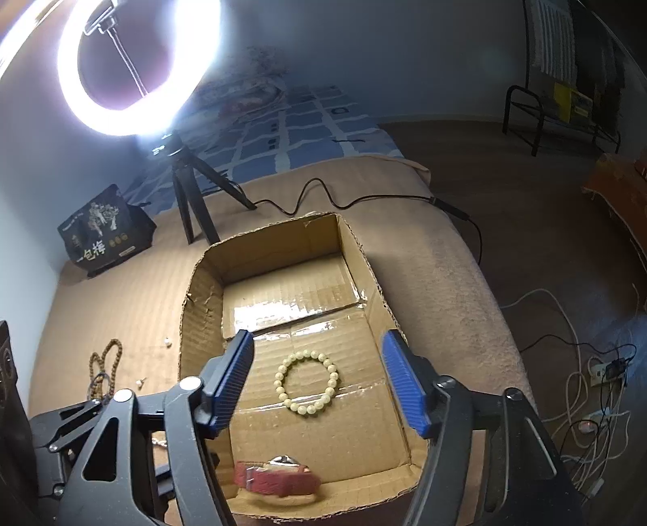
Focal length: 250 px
How far is the spot at pixel (205,382) from where the picture was taken? (Unit: metres)
Answer:
approximately 0.075 metres
What's the camera depth reading for the spot at pixel (359,258)? (Unit: metres)
Answer:
approximately 0.226 metres
The spot at pixel (438,178) is how far from the camera? (Unit: metres)
Answer:
approximately 0.905 metres
Quick one: the spot at pixel (286,162) nearer the lens than the spot at pixel (172,395)? Reply YES or NO.
Answer:
NO
What distance separates the spot at pixel (474,84) from the camera? (Unit: metres)
Answer:
approximately 1.045 metres
